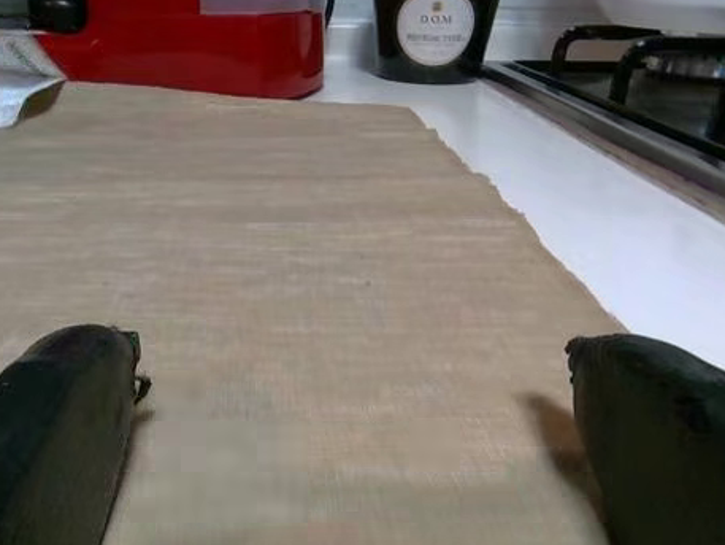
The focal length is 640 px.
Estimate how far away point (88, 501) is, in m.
0.078
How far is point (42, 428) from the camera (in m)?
0.066
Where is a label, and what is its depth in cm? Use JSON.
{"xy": [437, 23], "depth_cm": 45.9}
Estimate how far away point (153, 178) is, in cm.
23.0
